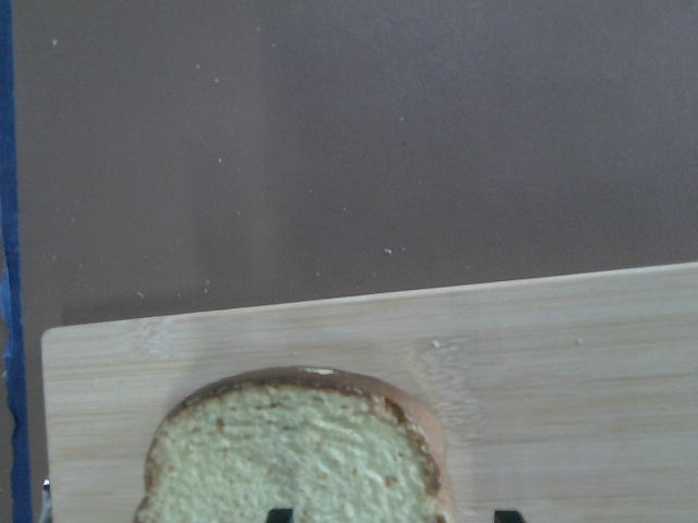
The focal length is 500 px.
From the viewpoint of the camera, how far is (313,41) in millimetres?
211

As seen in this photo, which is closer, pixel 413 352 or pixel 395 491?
pixel 395 491

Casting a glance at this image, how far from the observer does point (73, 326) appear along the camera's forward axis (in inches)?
8.17

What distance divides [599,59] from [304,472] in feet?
0.603

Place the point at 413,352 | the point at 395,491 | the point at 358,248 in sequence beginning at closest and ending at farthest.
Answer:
the point at 395,491, the point at 413,352, the point at 358,248

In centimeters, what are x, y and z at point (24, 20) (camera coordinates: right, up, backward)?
(-15.5, 11.4, -23.8)

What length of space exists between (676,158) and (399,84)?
0.107 m

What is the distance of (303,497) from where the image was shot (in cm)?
16.5

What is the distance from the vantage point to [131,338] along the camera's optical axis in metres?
0.202

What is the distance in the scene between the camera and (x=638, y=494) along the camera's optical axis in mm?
167

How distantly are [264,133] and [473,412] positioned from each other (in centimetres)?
13.8

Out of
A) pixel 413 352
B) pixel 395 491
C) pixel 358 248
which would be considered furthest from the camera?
pixel 358 248

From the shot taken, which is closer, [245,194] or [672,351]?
[672,351]

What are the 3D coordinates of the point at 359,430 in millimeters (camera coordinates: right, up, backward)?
(3, -56, -164)

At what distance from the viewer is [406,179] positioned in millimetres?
201

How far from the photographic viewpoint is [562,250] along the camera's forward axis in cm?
18.9

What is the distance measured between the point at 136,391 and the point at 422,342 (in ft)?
0.375

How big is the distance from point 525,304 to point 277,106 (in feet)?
0.418

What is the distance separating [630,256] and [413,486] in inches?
4.44

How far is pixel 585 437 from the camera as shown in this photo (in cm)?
17.1

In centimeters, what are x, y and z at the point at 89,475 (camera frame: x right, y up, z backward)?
(-10.4, -8.6, -20.1)

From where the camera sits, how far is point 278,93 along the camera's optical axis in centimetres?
21.3
